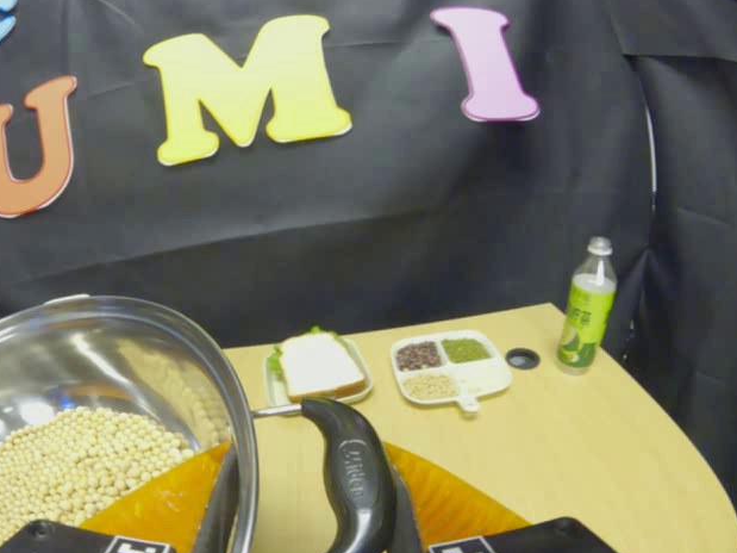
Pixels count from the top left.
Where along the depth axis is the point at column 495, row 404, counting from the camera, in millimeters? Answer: 466
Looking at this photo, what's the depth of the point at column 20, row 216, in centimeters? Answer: 52.2
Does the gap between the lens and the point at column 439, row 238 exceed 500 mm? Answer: yes
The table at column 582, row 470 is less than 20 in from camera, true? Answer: yes
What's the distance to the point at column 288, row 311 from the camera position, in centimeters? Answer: 72.9
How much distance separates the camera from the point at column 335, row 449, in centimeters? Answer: 11.5
